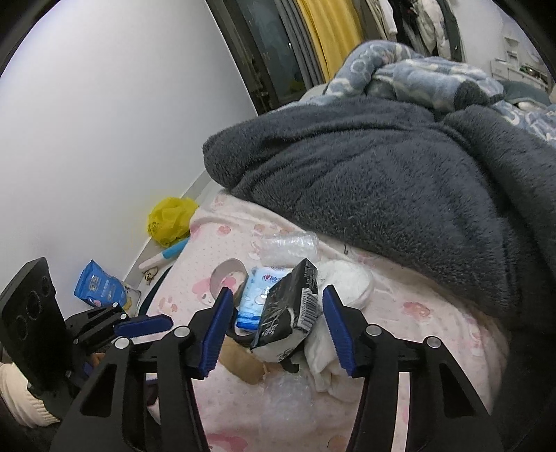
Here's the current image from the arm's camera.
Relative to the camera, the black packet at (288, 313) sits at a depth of 12.3 cm.
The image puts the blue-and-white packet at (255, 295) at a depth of 20.4 cm.
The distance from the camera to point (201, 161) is 151.5 cm.
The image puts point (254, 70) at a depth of 183.8 cm.
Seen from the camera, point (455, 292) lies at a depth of 13.6 cm.
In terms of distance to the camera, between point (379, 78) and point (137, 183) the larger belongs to point (137, 183).
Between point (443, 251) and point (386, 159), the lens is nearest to point (443, 251).
